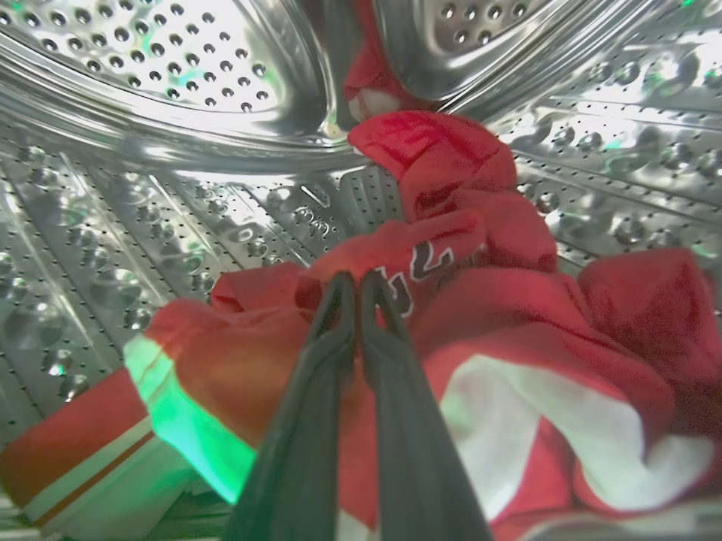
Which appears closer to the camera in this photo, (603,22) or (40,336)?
(40,336)

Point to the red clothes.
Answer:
(489, 301)

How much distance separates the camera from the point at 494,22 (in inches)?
9.30

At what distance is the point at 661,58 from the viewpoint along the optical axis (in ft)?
0.694

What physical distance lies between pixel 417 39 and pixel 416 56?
12 mm

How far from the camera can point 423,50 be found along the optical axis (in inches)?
10.02

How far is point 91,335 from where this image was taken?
19.0 cm

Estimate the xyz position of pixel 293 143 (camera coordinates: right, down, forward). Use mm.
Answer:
(-57, -107, 307)

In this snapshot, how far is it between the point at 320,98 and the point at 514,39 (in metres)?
0.145

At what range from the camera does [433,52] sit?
255mm

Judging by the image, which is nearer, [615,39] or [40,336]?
[40,336]

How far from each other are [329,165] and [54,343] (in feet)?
0.690

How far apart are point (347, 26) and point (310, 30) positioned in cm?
2.4

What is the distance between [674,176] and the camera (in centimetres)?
19.5

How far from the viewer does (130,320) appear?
0.659 feet

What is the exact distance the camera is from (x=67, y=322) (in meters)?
0.189

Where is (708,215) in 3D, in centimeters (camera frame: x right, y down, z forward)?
(17.6, -2.8, 17.7)

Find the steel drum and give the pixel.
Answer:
(151, 52)
